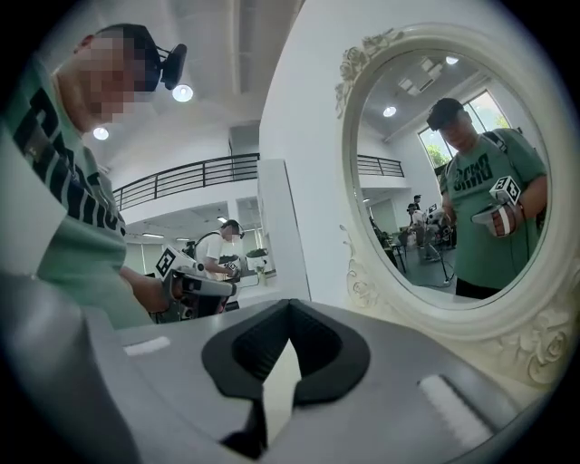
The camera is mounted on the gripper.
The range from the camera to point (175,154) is 289.9 cm.
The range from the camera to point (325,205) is 58.8 cm.
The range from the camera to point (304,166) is 74.2 cm.
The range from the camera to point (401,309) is 26.0 cm.
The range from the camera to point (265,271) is 121.8 cm.
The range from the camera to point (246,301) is 98.8 cm.
